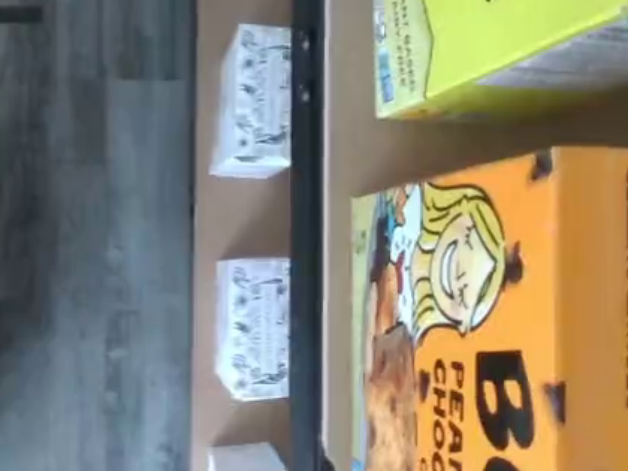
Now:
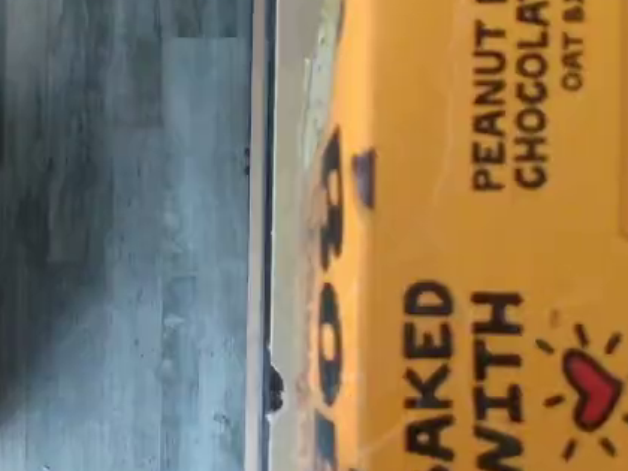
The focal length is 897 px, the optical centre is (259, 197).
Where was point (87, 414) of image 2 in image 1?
[32, 448]
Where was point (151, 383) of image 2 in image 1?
[96, 415]
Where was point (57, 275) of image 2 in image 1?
[1, 312]
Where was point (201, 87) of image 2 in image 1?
[143, 127]
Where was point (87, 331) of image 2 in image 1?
[32, 366]
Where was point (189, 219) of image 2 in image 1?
[132, 255]
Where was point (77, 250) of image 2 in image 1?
[21, 287]
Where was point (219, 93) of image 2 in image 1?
[160, 133]
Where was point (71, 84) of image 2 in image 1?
[14, 123]
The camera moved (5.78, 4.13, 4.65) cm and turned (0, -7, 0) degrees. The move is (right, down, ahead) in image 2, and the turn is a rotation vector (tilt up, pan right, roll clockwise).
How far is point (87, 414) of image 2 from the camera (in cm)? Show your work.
Same point in image 1: (32, 448)
Lens distortion: small
Without the rotation = (32, 448) rotated by (0, 7, 0) degrees = (146, 442)
Parallax in x = 146 - 87 = 59 px
Pixels from centre = 146 - 259 = -113 px
Depth = (focal length · move right - pixels from centre · move ahead) / parallax = (897 · 5.78 - (-113) · 4.65) / 59 = (5184.66 - (-525.45)) / 59 = 5710.11 / 59 = 96.8 cm
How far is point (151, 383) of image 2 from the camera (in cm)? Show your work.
Same point in image 1: (96, 415)
Lens distortion: small
Without the rotation = (96, 415) rotated by (0, 7, 0) degrees = (207, 412)
Parallax in x = 207 - 151 = 56 px
Pixels from centre = 207 - 259 = -52 px
Depth = (focal length · move right - pixels from centre · move ahead) / parallax = (897 · 5.78 - (-52) · 4.65) / 56 = (5184.66 - (-241.8)) / 56 = 5426.46 / 56 = 96.9 cm
